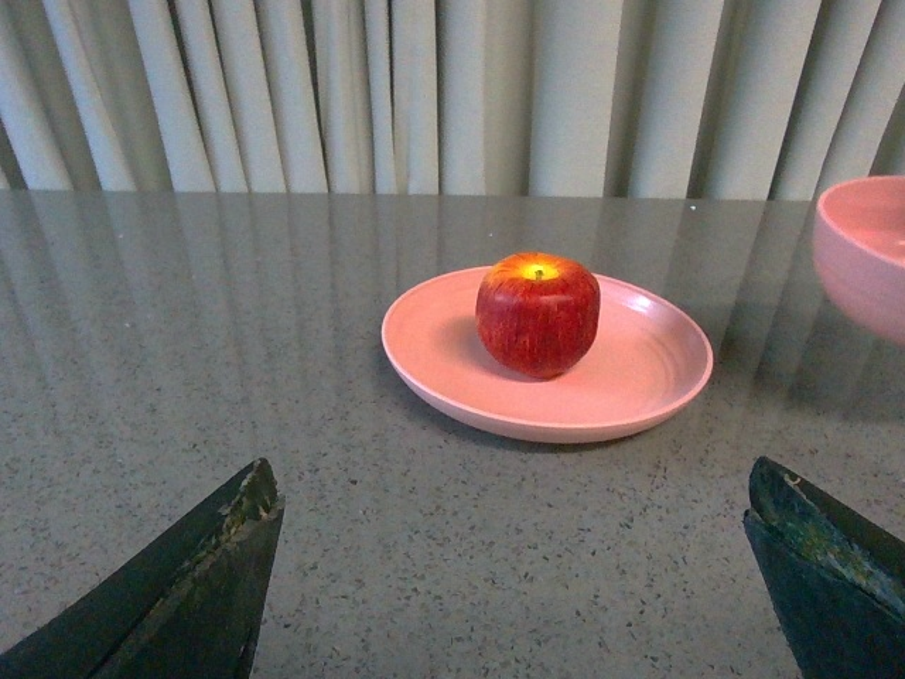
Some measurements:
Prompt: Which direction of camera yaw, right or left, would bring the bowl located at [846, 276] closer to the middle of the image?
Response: right

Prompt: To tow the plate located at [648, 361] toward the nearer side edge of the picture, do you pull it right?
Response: yes

